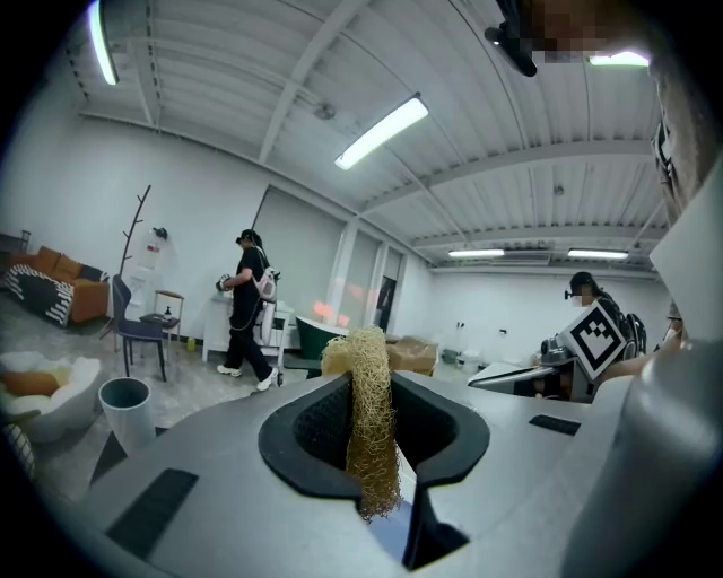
[request] If I drew a straight line from point <454, 339> to point <314, 154>, how long would it be? (Unit: meters) No need to be exact.
[reply] 5.1
[request] Tell me how far it is between point <218, 322> and point <307, 156>. (Unit: meters) No need to be exact.
[reply] 2.4
[request] Okay, how far behind point <218, 322> does point <441, 341> sit? (Unit: meters) No need to be exact.
[reply] 2.8
